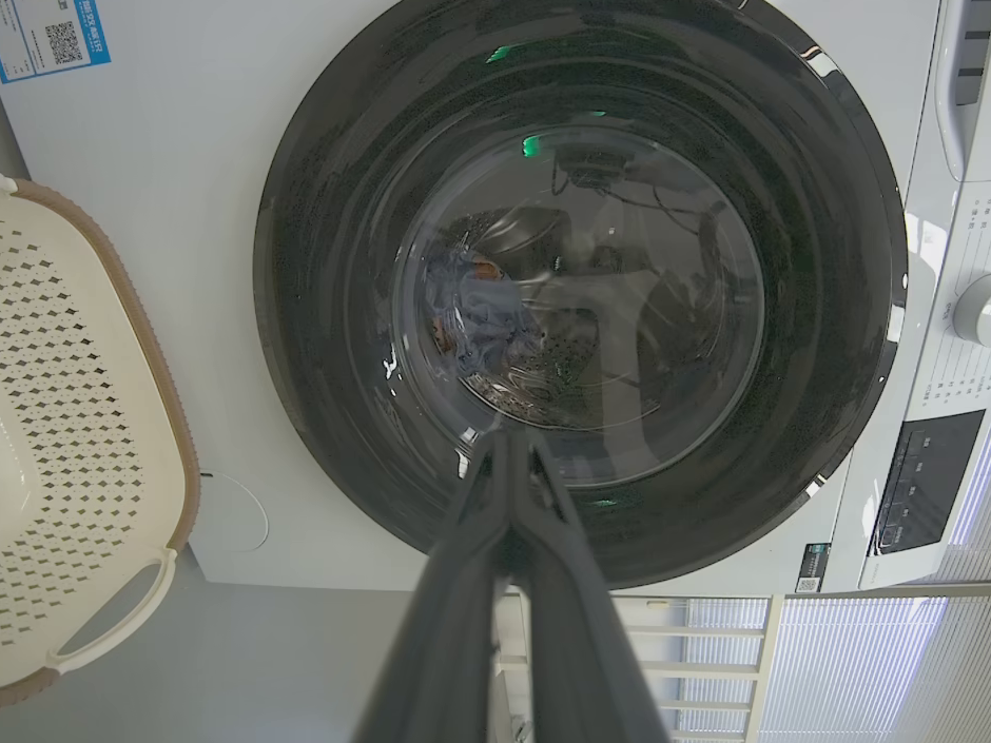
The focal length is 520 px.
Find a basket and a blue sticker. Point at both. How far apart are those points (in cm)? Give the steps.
Basket: pixel (26, 466), depth ≈ 39.1 cm
Blue sticker: pixel (36, 18), depth ≈ 34.3 cm
Gap across the image ≈ 33.0 cm
Depth gap = 39.1 − 34.3 = 4.8 cm
Distance = √(gap across the image² + depth gap²) = √(33.0² + 4.8²) = 33.3 cm
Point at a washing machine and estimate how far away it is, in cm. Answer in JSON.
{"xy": [584, 213], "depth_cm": 37.6}
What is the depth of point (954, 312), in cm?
36.0
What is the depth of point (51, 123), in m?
0.37
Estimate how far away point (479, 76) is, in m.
0.31
